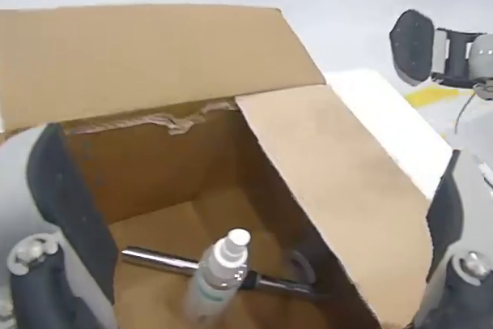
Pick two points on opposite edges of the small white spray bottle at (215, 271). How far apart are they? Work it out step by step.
Actual size ≈ 4.1 cm
Edge pixels: (197, 263), (243, 284)
Size in pixels = sqrt((243 - 197)^2 + (284 - 263)^2) = 51 px
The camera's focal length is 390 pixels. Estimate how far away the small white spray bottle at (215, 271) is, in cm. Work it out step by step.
Depth = focal length * actual size / size in pixels = 390 * 4.1 / 51 = 31.4 cm
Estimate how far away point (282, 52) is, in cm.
42.8
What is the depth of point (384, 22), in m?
2.48
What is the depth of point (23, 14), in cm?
32.4
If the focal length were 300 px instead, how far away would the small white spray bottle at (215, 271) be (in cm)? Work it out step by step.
Depth = focal length * actual size / size in pixels = 300 * 4.1 / 51 = 24.1 cm
